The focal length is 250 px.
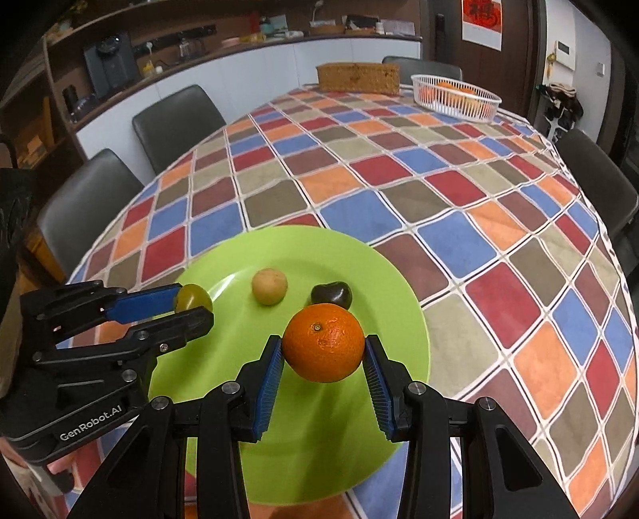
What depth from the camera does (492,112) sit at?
42.5 cm

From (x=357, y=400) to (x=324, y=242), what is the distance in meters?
0.129

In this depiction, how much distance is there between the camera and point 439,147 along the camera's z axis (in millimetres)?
342

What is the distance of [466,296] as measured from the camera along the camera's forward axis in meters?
0.185

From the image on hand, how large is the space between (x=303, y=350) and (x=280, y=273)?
3.64 inches

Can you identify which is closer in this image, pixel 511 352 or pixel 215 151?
pixel 511 352

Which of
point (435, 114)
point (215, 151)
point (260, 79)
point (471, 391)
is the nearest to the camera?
point (471, 391)

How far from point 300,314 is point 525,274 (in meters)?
0.229

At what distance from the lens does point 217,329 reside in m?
0.185

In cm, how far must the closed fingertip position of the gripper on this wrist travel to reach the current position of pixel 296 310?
6.5

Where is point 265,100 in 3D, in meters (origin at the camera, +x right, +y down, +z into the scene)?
(-0.356, -1.072, 1.208)

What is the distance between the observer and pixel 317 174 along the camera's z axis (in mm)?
311

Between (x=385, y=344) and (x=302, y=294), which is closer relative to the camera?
(x=385, y=344)

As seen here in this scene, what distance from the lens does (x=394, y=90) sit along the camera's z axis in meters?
0.563

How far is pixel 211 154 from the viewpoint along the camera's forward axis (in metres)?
0.414

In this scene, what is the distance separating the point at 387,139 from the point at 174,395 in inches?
17.73

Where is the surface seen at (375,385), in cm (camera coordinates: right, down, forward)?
(2.1, 4.4, 9.0)

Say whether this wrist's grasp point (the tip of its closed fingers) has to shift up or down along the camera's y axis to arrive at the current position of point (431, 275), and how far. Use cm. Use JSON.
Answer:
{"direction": "up", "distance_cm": 3.7}

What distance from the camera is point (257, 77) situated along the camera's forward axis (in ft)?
3.497

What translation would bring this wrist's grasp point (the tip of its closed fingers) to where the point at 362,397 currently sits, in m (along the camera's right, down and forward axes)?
(0.024, 0.040, 0.012)

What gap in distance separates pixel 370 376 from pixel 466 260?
16.8cm

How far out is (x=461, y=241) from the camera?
0.220m

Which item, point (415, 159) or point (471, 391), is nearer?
point (471, 391)

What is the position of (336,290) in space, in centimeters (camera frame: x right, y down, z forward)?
(0.9, 1.0, 17.1)

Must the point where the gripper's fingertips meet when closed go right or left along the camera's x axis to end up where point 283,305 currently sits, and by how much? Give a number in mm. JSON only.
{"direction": "left", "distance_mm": 33}

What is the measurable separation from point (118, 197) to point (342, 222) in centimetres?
75.3

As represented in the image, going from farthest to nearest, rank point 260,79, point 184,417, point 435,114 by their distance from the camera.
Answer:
point 260,79 → point 435,114 → point 184,417
